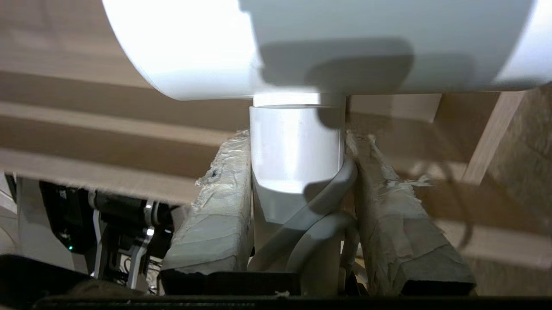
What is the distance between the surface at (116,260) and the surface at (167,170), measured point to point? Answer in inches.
It's about 24.8 inches.
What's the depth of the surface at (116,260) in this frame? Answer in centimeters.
The camera is 75.2 centimeters from the surface at (116,260).
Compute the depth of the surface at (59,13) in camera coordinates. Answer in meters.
The camera is 0.415 meters from the surface at (59,13).
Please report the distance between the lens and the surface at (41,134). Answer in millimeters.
330 millimeters, roughly.
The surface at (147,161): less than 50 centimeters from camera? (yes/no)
yes
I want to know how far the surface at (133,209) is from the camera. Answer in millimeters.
Approximately 672 millimeters.
